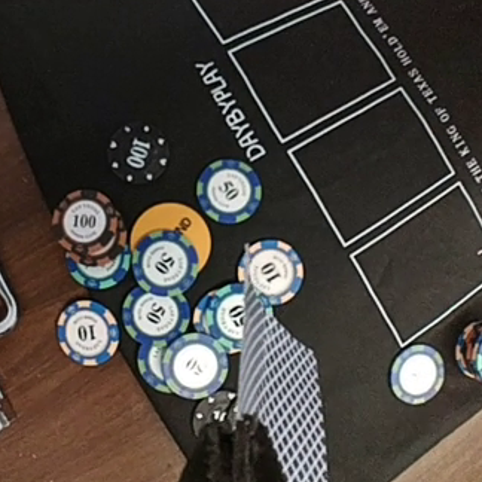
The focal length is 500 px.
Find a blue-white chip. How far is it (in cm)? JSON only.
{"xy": [229, 189], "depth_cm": 30.8}
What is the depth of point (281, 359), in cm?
14.5
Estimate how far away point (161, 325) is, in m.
0.284
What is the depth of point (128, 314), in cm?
28.4
